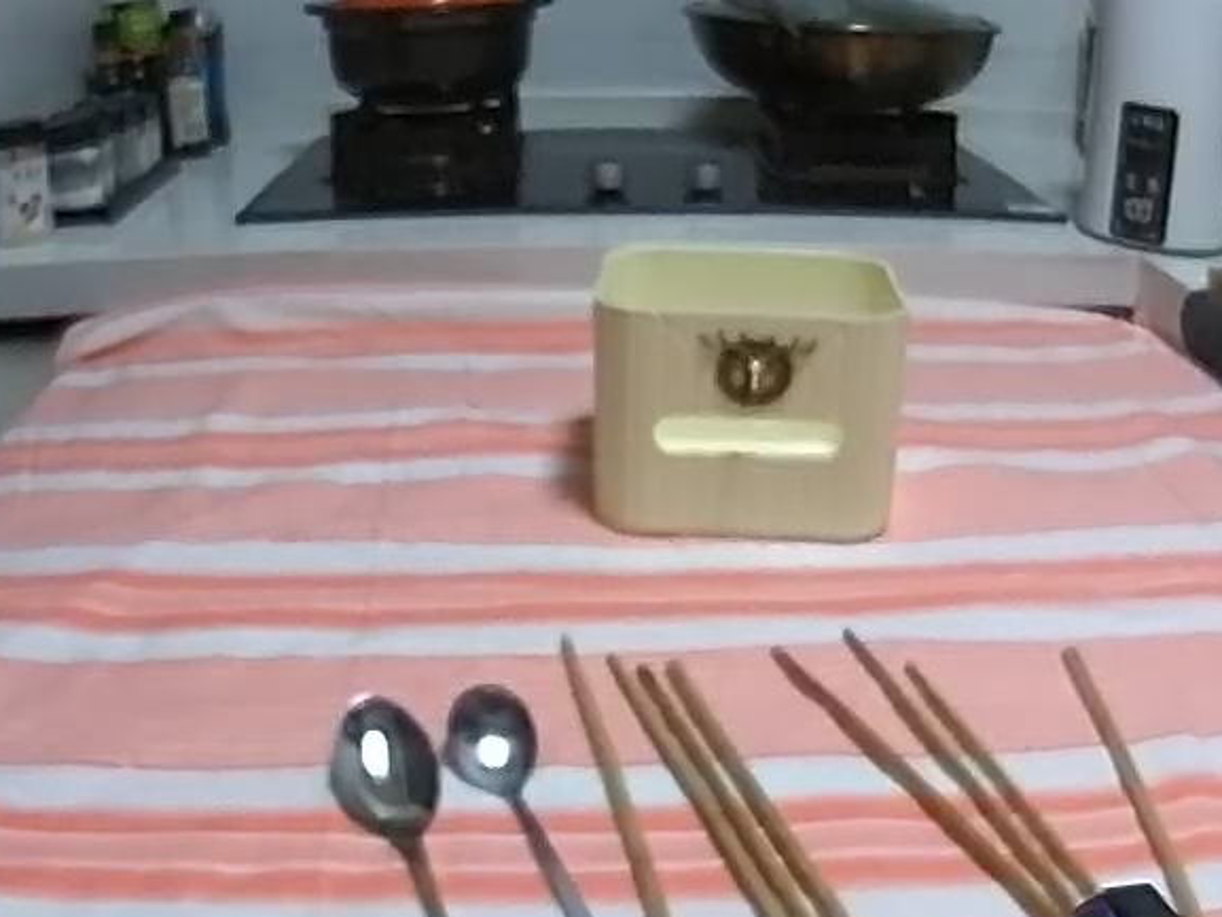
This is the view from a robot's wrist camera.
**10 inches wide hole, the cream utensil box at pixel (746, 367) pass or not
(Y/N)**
Y

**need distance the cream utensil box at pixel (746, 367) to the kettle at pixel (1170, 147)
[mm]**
Estimated: 582 millimetres.

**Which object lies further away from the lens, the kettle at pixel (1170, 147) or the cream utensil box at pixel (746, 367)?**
The kettle sits farther back.

